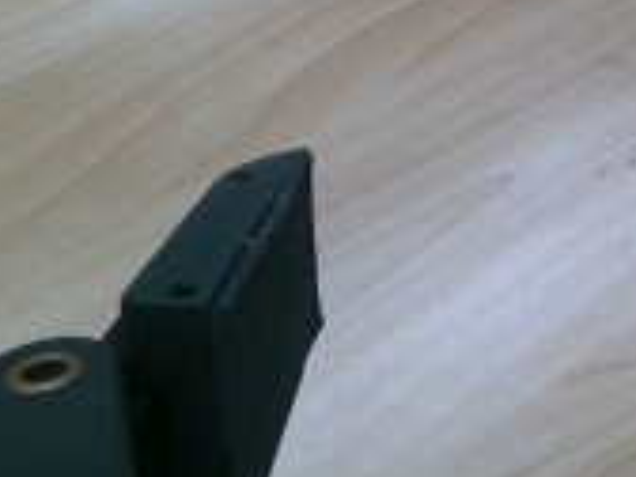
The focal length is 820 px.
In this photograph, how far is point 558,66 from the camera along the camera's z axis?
0.258 m

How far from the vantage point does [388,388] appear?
0.715 ft

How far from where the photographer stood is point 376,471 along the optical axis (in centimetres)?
21.0

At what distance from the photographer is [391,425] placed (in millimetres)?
214

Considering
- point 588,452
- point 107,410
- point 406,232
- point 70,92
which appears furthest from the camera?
point 70,92

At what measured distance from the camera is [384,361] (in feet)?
0.724

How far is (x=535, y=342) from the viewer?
221 millimetres

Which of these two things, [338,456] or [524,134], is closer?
[338,456]

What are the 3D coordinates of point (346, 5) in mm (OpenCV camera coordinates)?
(10, -77, 269)

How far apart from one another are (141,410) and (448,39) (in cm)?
21.2

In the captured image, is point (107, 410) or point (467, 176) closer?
point (107, 410)

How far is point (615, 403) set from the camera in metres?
0.214

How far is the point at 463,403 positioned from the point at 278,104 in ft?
0.344

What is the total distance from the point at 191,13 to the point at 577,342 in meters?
0.157

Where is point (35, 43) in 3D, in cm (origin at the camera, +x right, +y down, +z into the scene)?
(-8.4, -6.0, 26.4)

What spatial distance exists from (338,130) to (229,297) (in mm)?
178

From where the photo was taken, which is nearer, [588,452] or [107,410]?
[107,410]

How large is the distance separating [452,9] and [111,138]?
11.5 centimetres

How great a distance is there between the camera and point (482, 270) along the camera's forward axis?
230 mm

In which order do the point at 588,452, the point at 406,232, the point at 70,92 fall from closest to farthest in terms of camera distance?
the point at 588,452 < the point at 406,232 < the point at 70,92

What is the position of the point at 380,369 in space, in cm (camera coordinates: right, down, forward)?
(1.7, 3.4, 22.0)

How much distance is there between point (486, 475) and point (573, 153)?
100 millimetres

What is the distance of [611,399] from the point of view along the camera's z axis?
0.214 metres
